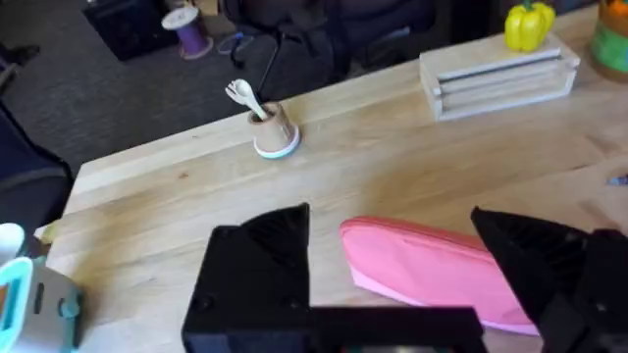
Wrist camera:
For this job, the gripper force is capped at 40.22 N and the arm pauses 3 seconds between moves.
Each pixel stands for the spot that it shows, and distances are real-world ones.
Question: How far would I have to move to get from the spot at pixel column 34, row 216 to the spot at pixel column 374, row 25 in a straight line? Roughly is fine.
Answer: Approx. 1.31 meters.

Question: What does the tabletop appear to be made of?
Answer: The tabletop appears to be made of light-coloured wood.

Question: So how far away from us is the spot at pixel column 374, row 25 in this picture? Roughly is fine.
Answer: Approx. 1.38 meters.

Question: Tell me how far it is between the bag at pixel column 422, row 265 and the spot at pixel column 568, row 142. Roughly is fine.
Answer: Approx. 0.27 meters.

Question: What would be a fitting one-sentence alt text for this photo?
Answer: A robot gripper's view of a tabletop holding a zippered pouch, a small cup of utensils and a slatted crate.

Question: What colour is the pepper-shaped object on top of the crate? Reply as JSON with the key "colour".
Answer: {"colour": "yellow"}

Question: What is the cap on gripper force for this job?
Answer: 40.22 N

